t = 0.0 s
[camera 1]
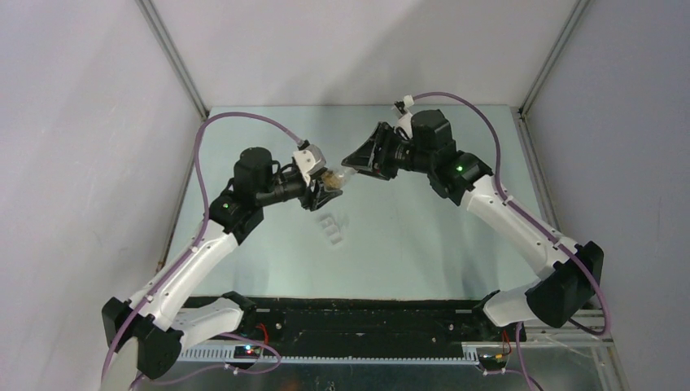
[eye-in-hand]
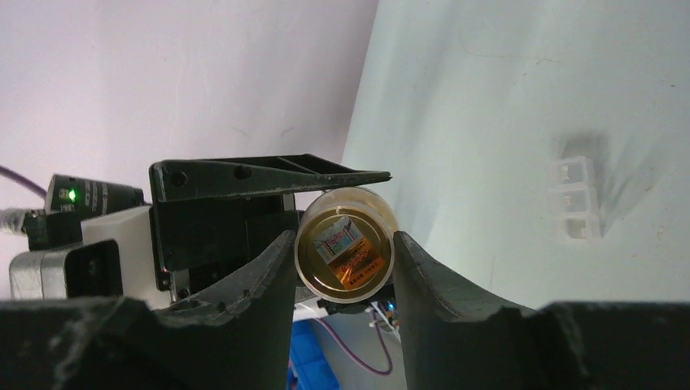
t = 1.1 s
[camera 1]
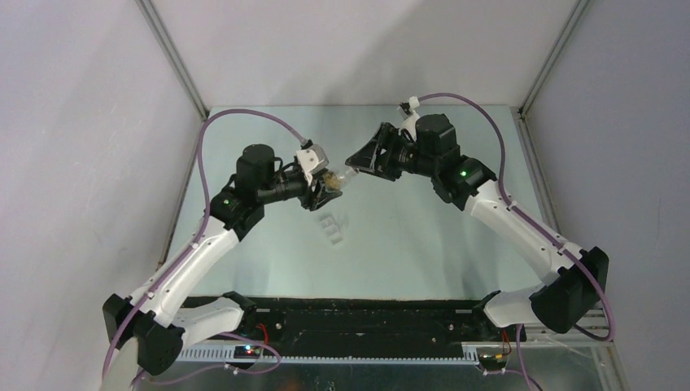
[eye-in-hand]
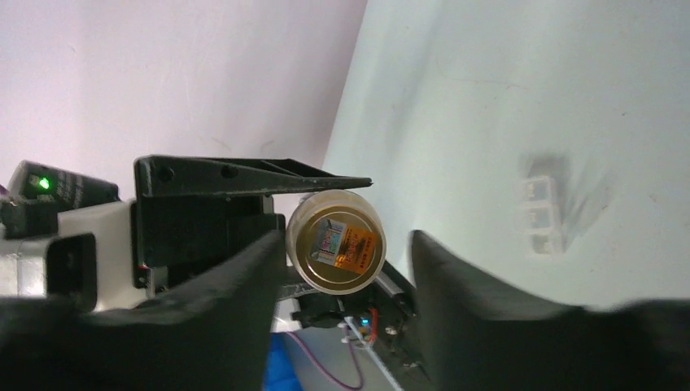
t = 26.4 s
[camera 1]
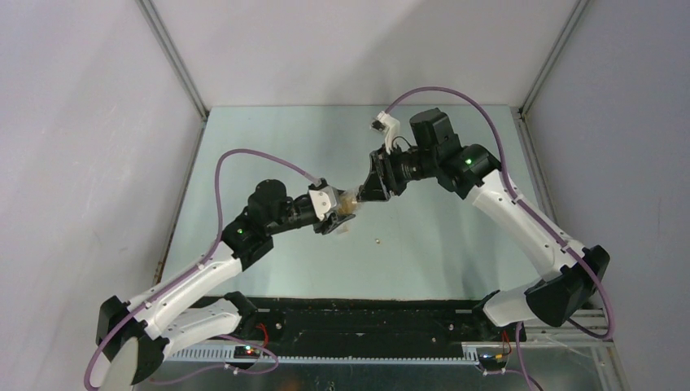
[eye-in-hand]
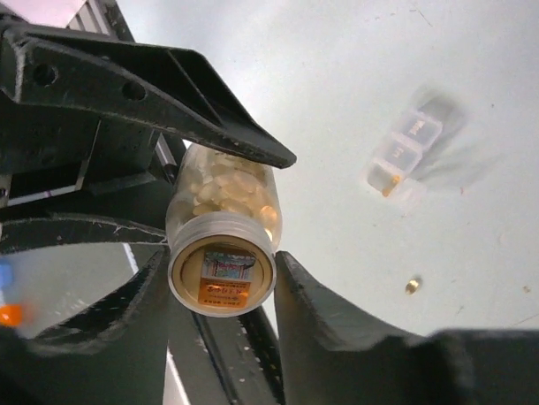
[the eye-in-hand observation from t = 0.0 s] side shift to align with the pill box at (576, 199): 0.238 m to the right
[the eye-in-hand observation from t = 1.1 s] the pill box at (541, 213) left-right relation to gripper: right
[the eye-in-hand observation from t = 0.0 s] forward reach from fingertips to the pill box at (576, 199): 0.145 m
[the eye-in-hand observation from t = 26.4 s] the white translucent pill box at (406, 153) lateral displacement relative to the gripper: 0.182 m to the right
